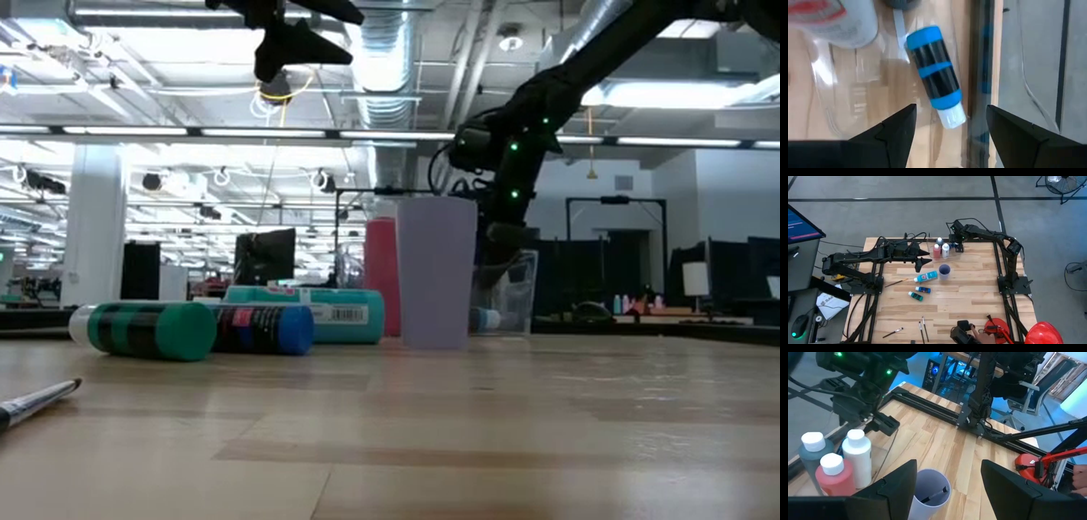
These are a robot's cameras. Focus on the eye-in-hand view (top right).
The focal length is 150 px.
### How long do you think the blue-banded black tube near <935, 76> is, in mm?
around 102 mm

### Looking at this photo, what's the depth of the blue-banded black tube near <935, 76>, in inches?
around 5.5 in

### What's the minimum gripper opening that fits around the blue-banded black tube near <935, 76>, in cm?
around 3.2 cm

